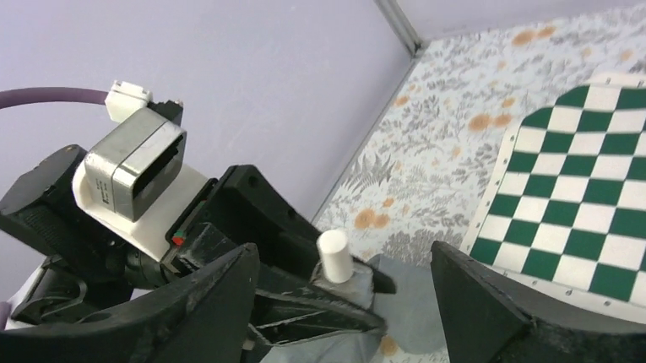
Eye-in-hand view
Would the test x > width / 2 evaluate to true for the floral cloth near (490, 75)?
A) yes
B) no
A
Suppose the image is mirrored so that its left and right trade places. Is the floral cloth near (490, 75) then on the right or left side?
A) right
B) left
B
